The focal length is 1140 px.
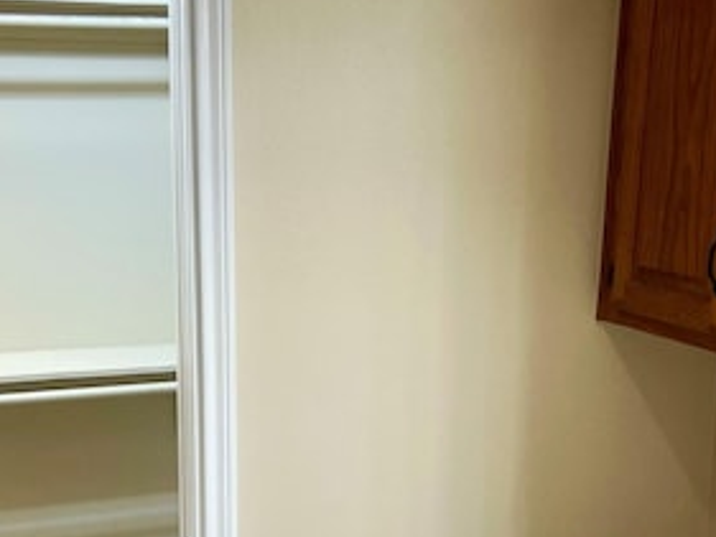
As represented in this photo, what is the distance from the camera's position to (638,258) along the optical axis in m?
2.11

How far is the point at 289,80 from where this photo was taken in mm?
1937

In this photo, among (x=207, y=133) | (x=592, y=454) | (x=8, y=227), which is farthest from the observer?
(x=8, y=227)

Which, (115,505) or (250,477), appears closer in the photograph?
(250,477)

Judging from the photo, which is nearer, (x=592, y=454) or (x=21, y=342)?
(x=592, y=454)

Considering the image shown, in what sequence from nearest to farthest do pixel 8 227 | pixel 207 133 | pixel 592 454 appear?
pixel 207 133, pixel 592 454, pixel 8 227

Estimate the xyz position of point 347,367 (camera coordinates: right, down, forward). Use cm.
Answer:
(-2, 18, 205)

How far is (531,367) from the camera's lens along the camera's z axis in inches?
86.5

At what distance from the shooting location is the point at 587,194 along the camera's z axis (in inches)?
86.4

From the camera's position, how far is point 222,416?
1.95m

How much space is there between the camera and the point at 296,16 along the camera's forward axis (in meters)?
1.93

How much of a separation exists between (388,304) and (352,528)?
1.39ft

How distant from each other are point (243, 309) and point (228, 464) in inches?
10.7

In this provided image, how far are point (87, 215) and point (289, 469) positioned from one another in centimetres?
149

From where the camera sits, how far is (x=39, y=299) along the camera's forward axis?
10.6 feet

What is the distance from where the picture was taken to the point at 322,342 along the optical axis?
202 centimetres

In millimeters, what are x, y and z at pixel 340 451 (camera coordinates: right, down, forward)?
(-33, 335, 2064)

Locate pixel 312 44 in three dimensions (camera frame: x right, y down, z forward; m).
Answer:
(-0.08, -0.37, 1.95)

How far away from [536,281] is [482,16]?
1.60 ft

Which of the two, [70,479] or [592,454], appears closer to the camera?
[592,454]

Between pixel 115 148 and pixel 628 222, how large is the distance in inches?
65.9

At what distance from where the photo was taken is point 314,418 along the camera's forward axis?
203 centimetres

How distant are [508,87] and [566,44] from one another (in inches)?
5.5
